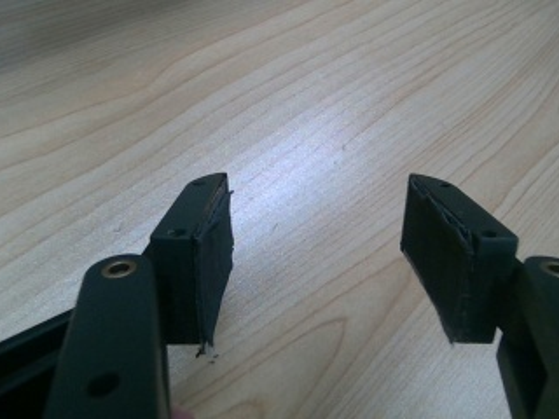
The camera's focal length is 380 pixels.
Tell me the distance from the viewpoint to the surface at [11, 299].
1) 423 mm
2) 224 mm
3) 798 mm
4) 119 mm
4
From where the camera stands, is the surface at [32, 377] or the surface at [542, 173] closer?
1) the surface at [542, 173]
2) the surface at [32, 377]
2
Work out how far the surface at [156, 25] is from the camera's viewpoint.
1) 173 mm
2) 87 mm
1
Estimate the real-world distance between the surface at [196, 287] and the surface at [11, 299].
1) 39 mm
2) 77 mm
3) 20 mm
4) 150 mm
2
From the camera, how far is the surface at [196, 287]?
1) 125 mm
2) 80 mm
2
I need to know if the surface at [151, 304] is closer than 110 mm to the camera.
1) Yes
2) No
1
